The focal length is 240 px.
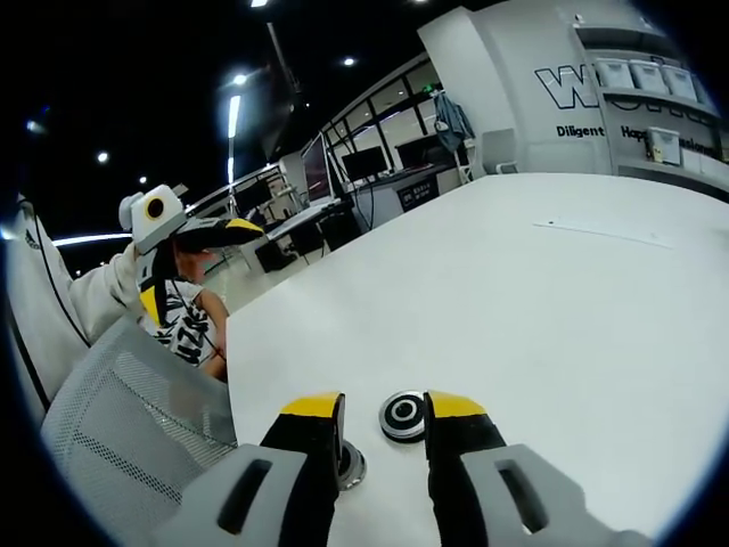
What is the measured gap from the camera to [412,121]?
323.2cm

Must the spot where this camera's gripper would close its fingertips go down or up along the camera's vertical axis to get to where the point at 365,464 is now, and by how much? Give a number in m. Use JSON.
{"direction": "down", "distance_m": 0.075}

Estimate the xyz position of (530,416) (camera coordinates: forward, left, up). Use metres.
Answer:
(0.126, -0.111, -0.098)

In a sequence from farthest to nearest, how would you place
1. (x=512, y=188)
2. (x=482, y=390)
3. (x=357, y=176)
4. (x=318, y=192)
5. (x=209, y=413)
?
(x=357, y=176), (x=318, y=192), (x=512, y=188), (x=209, y=413), (x=482, y=390)

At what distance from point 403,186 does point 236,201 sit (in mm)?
2703

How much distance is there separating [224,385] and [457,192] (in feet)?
2.95

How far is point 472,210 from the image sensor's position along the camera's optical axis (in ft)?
1.90

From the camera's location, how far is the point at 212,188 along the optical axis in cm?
442.1

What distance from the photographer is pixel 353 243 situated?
0.67m

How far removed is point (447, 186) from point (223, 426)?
8.321 feet

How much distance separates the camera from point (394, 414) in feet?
0.52

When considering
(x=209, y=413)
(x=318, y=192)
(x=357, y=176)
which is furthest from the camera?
(x=357, y=176)

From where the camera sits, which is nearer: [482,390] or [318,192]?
[482,390]

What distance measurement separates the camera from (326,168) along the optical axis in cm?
72.6

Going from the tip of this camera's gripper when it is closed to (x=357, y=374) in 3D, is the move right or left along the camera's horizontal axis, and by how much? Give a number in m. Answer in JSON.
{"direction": "left", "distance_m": 0.023}

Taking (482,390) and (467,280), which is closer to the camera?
(482,390)

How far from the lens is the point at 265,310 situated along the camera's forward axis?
1.524 feet

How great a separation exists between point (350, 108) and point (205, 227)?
492.9 centimetres

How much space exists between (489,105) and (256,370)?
2.58 metres

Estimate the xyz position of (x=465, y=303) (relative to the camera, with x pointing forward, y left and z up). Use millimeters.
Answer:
(270, -106, -28)

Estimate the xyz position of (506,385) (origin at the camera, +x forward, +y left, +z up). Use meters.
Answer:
(0.159, -0.104, -0.084)

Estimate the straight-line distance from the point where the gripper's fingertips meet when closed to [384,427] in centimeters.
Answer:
5.2

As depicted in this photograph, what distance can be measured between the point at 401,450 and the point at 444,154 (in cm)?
266.1

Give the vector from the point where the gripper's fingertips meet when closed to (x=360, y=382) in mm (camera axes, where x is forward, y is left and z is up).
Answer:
(96, 19, -38)

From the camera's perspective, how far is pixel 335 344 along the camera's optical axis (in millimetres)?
289

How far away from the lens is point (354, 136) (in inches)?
169.53

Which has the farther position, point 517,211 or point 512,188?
point 512,188
